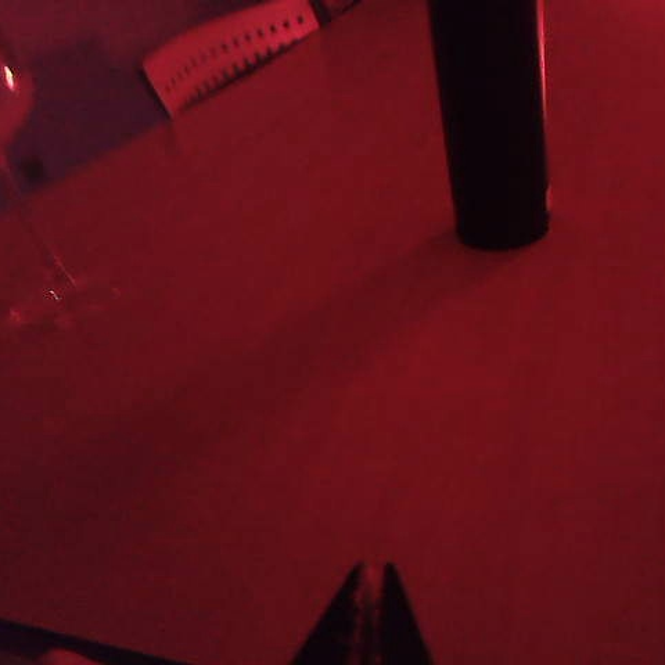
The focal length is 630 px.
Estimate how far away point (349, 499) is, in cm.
25.9
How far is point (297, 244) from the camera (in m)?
0.463
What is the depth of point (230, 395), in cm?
33.2
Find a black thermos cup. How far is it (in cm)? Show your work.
Location: (485, 40)
Edges: (443, 125), (543, 122)
Size in pixels = sqrt((543 - 443)^2 + (125 - 122)^2) = 100 px
Real size ≈ 5.9 cm
Distance = focal length * real size / size in pixels = 630 * 5.9 / 100 = 37.2 cm
